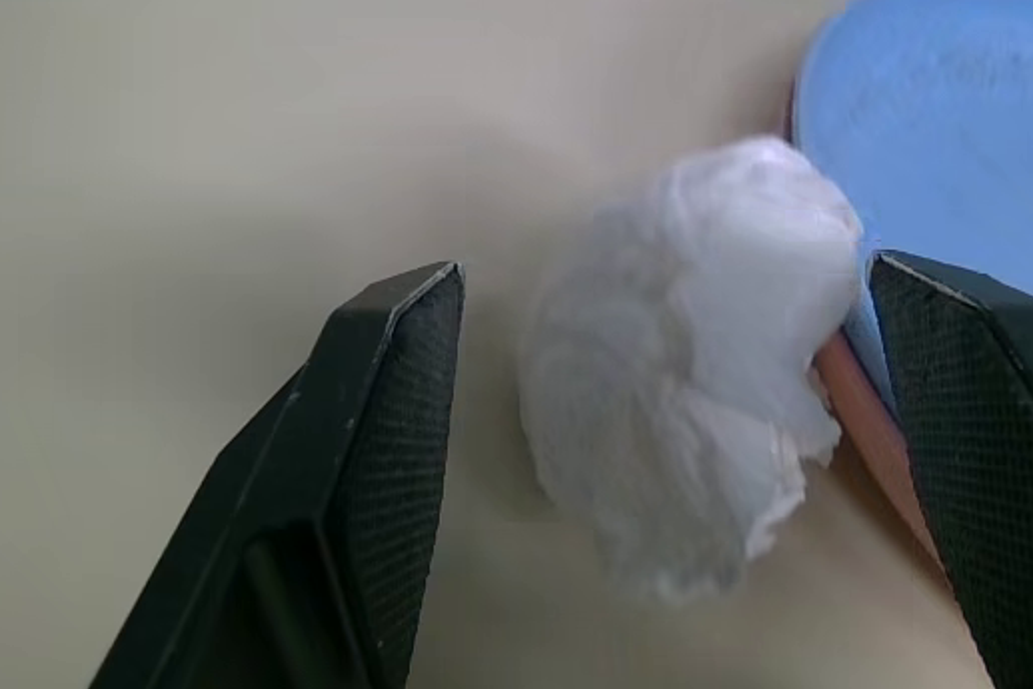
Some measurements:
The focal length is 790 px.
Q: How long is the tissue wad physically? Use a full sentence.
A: The longest measurement of the tissue wad is around 5.7cm.
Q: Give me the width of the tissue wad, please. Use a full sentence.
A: The breadth of the tissue wad is about 4.0cm.
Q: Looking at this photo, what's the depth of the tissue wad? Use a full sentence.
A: The distance from the camera to the tissue wad comes out to 9.3cm.
